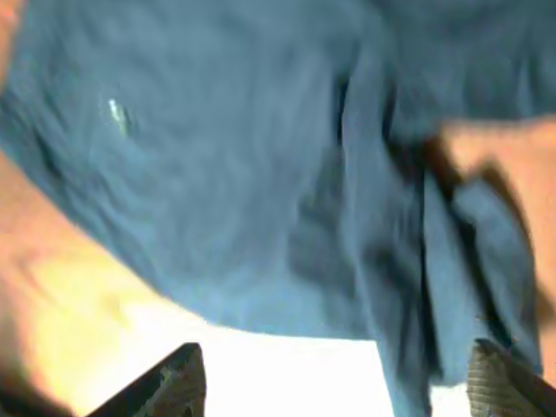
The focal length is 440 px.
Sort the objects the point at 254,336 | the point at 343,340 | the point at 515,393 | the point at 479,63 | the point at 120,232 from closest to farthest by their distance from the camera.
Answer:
the point at 515,393
the point at 479,63
the point at 343,340
the point at 254,336
the point at 120,232

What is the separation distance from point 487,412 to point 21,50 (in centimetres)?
43.6

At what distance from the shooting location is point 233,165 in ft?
1.085

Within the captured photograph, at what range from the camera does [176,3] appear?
318mm

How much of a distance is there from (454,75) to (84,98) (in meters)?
0.287

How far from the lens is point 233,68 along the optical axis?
31.1 centimetres

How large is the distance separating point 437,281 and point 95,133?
0.292 meters

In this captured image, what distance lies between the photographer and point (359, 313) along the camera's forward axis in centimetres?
31.1

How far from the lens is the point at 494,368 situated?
7.5 cm

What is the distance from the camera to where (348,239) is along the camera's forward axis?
30.4 cm

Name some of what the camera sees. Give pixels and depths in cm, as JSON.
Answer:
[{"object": "shorts", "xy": [242, 177], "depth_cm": 32.9}]

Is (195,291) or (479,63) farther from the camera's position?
(195,291)

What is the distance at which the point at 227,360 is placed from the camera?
0.381m

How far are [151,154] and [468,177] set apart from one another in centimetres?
23.8

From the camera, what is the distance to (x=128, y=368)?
0.438 meters

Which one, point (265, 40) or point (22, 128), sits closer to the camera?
point (265, 40)

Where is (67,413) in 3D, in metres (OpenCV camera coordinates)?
(-0.224, 0.221, 0.500)

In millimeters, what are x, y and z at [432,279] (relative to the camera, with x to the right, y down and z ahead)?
(98, 45, 268)
